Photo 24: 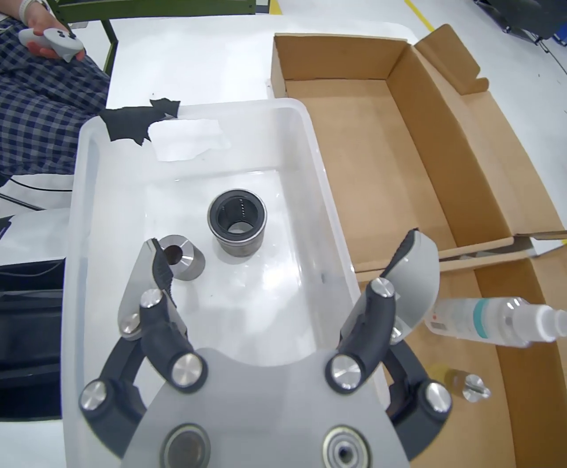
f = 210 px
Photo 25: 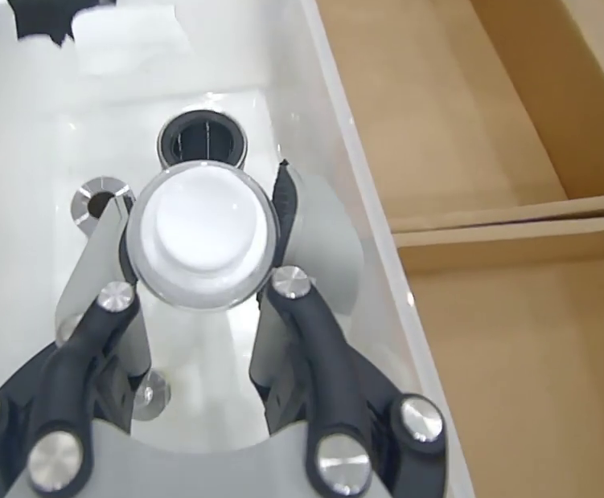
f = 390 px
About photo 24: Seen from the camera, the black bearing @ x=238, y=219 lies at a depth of 23.1 cm.
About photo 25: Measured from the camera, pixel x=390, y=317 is 18.2 cm away.
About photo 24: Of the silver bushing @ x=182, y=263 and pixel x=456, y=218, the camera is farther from pixel x=456, y=218.
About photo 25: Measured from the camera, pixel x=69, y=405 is 6.2 cm away.
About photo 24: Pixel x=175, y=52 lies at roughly 34.4 cm from the camera.
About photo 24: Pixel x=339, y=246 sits 15.4 cm from the camera.
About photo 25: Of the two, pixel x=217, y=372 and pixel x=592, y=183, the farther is pixel x=592, y=183.
